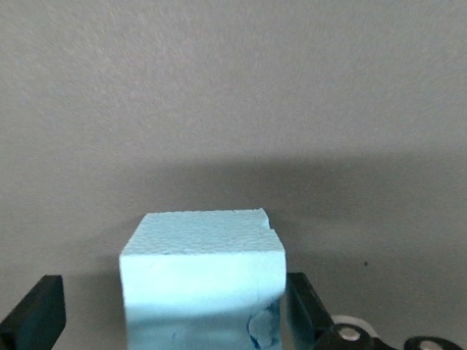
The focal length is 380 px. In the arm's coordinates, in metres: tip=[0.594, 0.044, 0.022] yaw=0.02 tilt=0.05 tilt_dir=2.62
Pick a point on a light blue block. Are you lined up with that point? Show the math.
Light blue block: at (204, 273)
Going straight down, the gripper lands at: (176, 298)
Offset right in the picture ≈ 0.014 m
Offset up in the picture ≈ 0.025 m
Picture right, in the arm's axes = (cos(yaw), sin(yaw)) = (cos(0.02), sin(0.02)) = (1.000, 0.020)
Picture up, in the arm's axes = (-sin(yaw), cos(yaw)) = (-0.020, 1.000)
Move = offset right × picture right + offset up × picture up = 0.014 × (1.000, 0.020) + 0.025 × (-0.020, 1.000) = (0.013, 0.025) m
Target = tip + move = (0.594, 0.044) + (0.013, 0.025) = (0.607, 0.069) m
Length of the move = √(0.013² + 0.025²) = 0.028 m
Lined up (within 0.02 m)? 0.028 ≥ 0.02, so no
